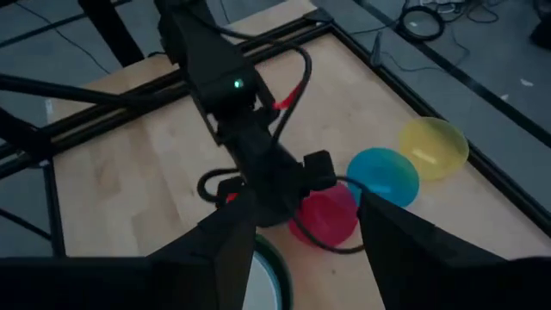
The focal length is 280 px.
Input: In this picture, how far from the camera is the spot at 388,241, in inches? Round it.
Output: 3 in
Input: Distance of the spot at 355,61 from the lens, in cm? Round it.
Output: 67 cm
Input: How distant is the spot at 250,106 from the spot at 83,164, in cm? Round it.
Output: 46 cm
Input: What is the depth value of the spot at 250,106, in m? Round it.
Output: 0.32 m
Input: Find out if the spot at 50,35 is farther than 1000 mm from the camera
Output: yes
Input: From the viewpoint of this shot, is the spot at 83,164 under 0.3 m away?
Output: no
